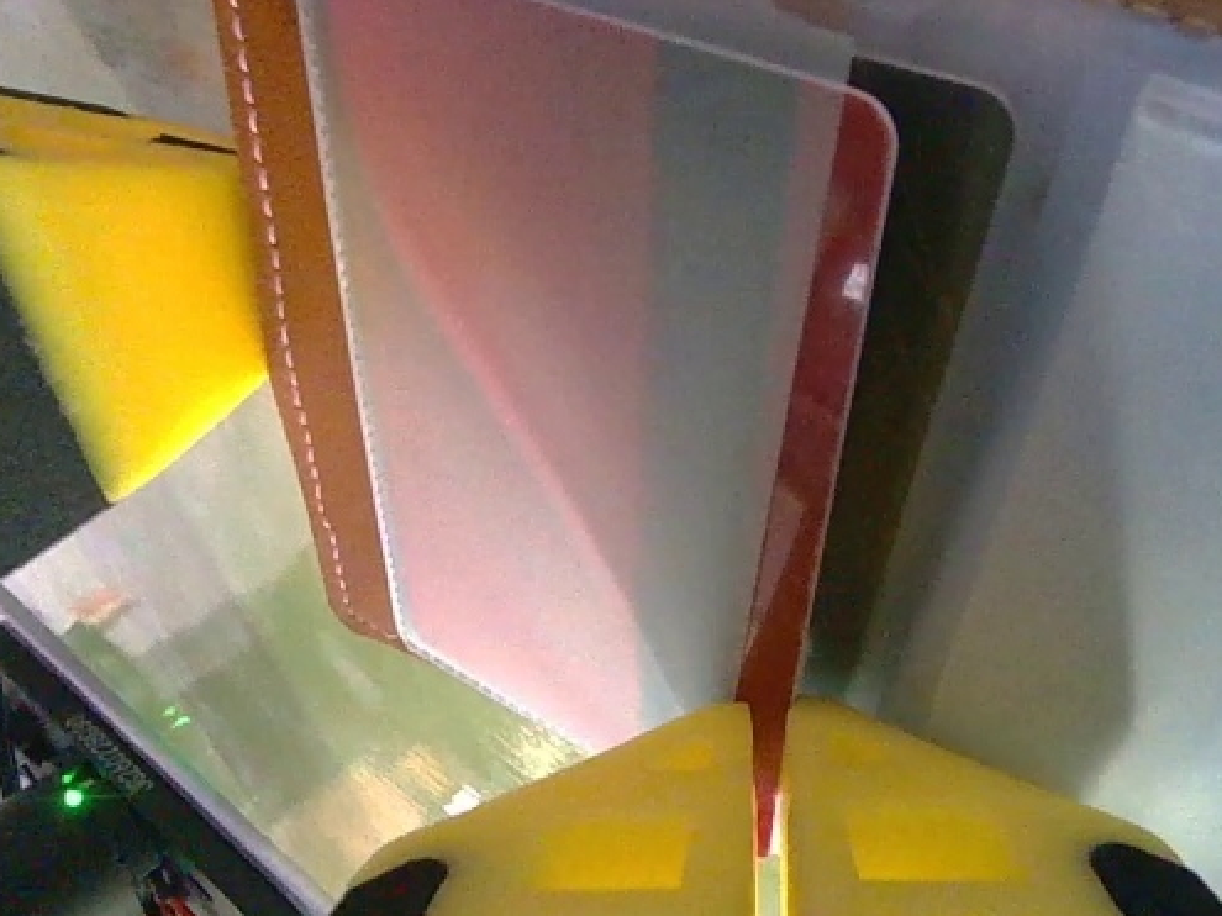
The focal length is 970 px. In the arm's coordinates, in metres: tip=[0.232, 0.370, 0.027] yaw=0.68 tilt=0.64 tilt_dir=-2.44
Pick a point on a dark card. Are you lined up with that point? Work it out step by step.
Dark card: at (941, 272)
Spot straight below the gripper: (828, 683)
Gap right in the picture ≈ 0.010 m
Gap up in the picture ≈ 0.047 m
Picture right, in the arm's axes = (cos(yaw), sin(yaw)) = (cos(0.68), sin(0.68)) = (0.778, 0.629)
Picture up, in the arm's axes = (-sin(yaw), cos(yaw)) = (-0.629, 0.778)
Move = gap right × picture right + gap up × picture up = 0.010 × (0.778, 0.629) + 0.047 × (-0.629, 0.778) = (-0.022, 0.043) m
Target = tip + move = (0.232, 0.370) + (-0.022, 0.043) = (0.210, 0.413) m
Length of the move = √((-0.022)² + 0.043²) = 0.048 m
Lined up (within 0.02 m)? 0.048 ≥ 0.02, so no
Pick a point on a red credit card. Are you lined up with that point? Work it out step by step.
Red credit card: at (818, 445)
Spot straight below the gripper: (828, 683)
Gap right in the picture ≈ 0.003 m
Gap up in the picture ≈ 0.034 m
Picture right, in the arm's axes = (cos(yaw), sin(yaw)) = (cos(0.68), sin(0.68)) = (0.778, 0.629)
Picture up, in the arm's axes = (-sin(yaw), cos(yaw)) = (-0.629, 0.778)
Move = gap right × picture right + gap up × picture up = 0.003 × (0.778, 0.629) + 0.034 × (-0.629, 0.778) = (-0.019, 0.028) m
Target = tip + move = (0.232, 0.370) + (-0.019, 0.028) = (0.213, 0.398) m
Length of the move = √((-0.019)² + 0.028²) = 0.034 m
Lined up (within 0.02 m)? 0.034 ≥ 0.02, so no
